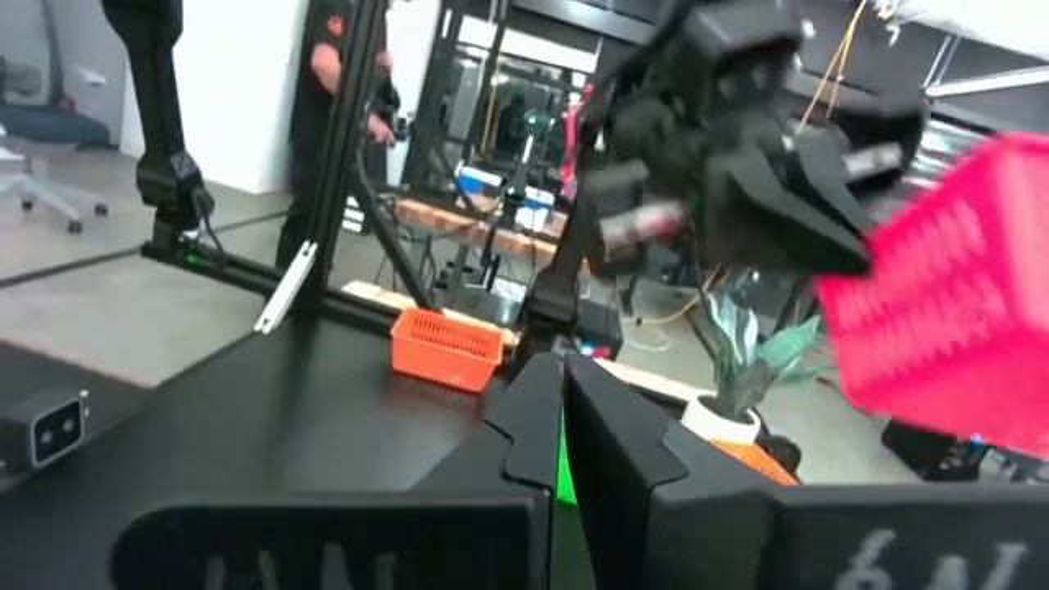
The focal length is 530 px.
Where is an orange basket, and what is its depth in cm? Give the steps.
Position in the image: (446, 349)
Endpoints: (390, 334), (497, 365)
Apparent span = √((497 − 390)² + (365 − 334)²) = 111 px
Physical span ≈ 14.8 cm
Distance = focal length × physical span / apparent span = 530 × 14.8 / 111 = 70.7 cm
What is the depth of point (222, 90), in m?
3.594
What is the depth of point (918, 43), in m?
3.811
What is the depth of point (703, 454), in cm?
6.5
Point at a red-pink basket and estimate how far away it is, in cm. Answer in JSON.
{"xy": [938, 325], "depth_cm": 16.9}
